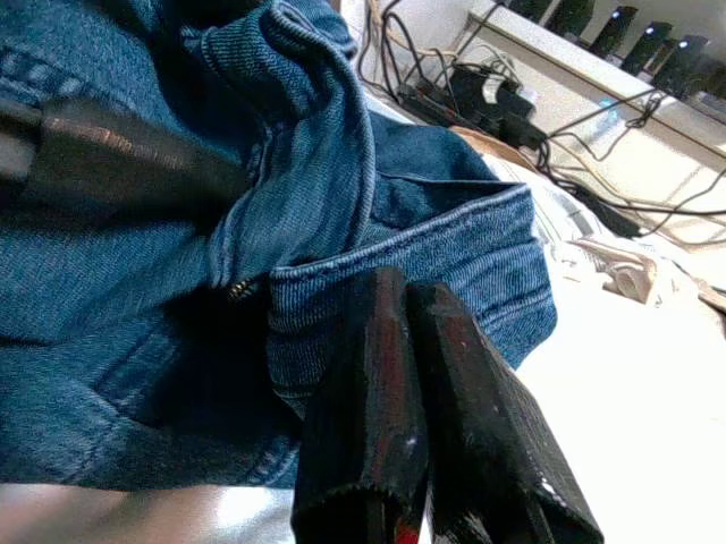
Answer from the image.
(1) Which is closer to the camera if you compare the jeans at [397, 244] and the point at [389, 364]? Use a full sentence.
Solution: In this photo, of the jeans at [397, 244] and the point at [389, 364], the one closer to the camera is the point at [389, 364].
(2) is the camera less than 0.05 m away from the point at [110, 451]
Answer yes or no.
Solution: no
(3) Estimate the camera's range to the point at [58, 311]. Use a full sentence.
Solution: In this image, the depth of the point at [58, 311] is roughly 0.104 m.
(4) Kindly provide the distance between the point at [110, 451] and the jeans at [397, 244]. Use a full sentence.
Solution: distance from the point at [110, 451] to the jeans at [397, 244] is roughly 0.082 m
(5) Measure how far the point at [132, 339] and the point at [389, 364] are from each other. Use a full sentence.
Solution: From the point at [132, 339] to the point at [389, 364] it is 0.083 m.
(6) farther from camera: the point at [690, 237] or the point at [104, 483]? Use a full sentence.
Solution: Of the point at [690, 237] and the point at [104, 483], the one farther from the camera is the point at [690, 237].
